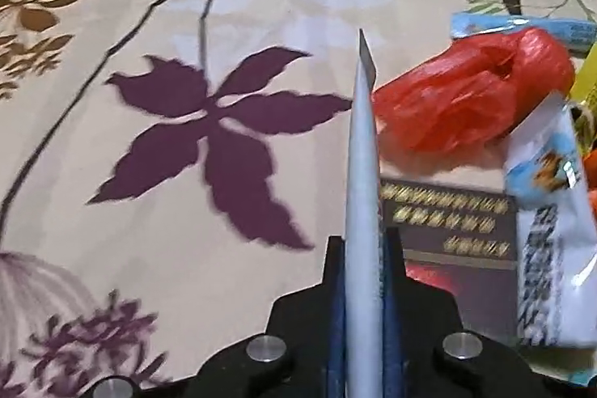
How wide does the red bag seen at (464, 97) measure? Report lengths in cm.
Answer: 4.3 cm
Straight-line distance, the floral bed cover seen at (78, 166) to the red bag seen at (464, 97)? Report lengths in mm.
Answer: 177 mm
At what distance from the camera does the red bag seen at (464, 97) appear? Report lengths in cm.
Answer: 20.0 cm
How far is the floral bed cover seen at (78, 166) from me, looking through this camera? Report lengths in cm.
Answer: 20.4 cm
